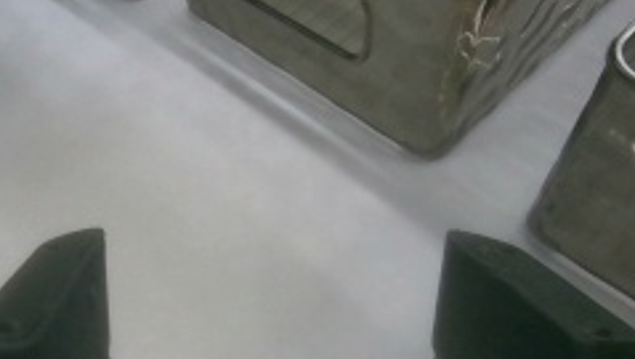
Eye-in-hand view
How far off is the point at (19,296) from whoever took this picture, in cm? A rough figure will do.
Approximately 7 cm.
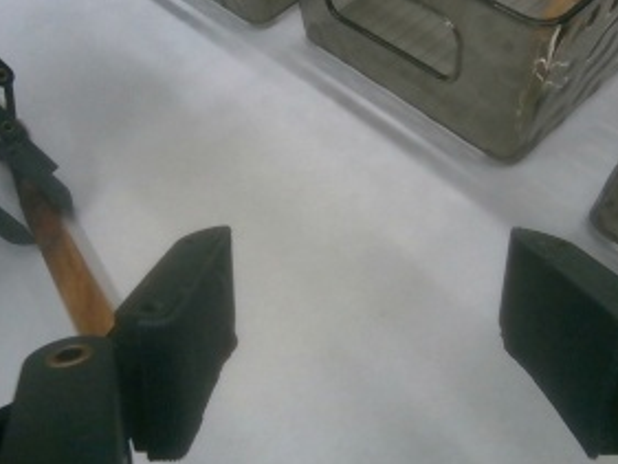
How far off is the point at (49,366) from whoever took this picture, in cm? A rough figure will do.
Approximately 6 cm.
